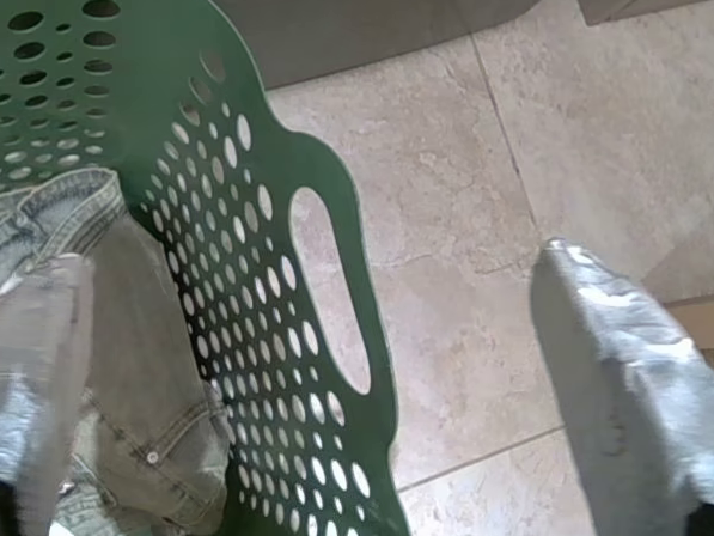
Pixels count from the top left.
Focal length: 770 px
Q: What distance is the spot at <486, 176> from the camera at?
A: 79.5 centimetres
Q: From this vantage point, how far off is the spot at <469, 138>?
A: 79.6 centimetres
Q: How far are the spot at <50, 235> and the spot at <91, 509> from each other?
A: 21.3 centimetres
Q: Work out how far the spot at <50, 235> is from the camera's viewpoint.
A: 56.8 centimetres
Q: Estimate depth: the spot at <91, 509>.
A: 56.3 centimetres
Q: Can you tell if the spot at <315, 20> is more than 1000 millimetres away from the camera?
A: no
